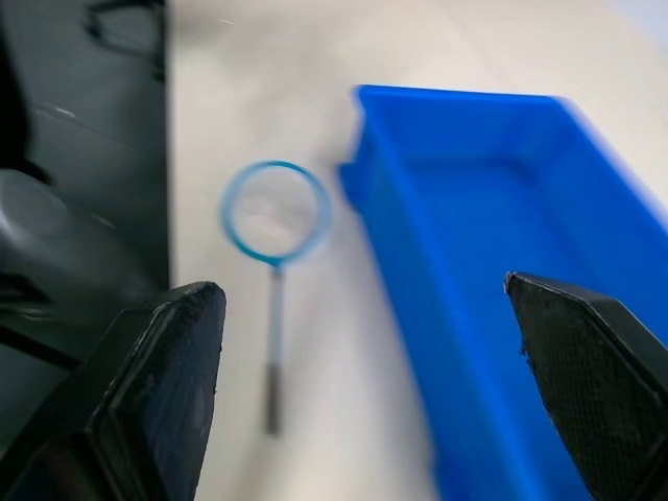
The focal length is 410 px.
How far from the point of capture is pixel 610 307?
69 millimetres

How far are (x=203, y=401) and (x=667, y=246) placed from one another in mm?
313

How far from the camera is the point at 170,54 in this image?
1.339 feet

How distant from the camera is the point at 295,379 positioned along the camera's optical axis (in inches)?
9.40

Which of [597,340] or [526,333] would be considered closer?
[597,340]

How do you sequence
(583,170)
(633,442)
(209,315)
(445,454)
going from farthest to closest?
(583,170), (445,454), (209,315), (633,442)

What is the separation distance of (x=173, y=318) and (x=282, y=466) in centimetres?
17.4

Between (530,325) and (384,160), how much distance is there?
18.3 centimetres

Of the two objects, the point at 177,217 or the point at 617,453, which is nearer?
the point at 617,453

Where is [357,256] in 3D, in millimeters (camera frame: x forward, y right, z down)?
(300, 17, 7)

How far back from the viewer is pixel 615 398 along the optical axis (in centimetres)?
6.3

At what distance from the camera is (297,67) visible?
43.5cm

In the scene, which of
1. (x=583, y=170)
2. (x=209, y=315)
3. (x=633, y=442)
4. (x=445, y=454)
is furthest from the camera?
(x=583, y=170)

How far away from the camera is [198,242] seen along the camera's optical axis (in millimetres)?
283

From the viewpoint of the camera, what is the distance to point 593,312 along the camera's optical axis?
0.224ft

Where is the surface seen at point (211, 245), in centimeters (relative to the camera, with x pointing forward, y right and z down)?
(28.4, -8.5, -0.1)

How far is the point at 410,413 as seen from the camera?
0.240 metres

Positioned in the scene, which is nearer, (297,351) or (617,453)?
(617,453)

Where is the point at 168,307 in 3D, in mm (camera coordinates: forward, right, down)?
(73, -30, 11)

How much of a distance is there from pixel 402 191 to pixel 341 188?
0.097m

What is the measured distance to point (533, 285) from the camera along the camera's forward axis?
0.086 metres

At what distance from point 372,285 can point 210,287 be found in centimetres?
20.4

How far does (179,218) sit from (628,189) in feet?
1.069
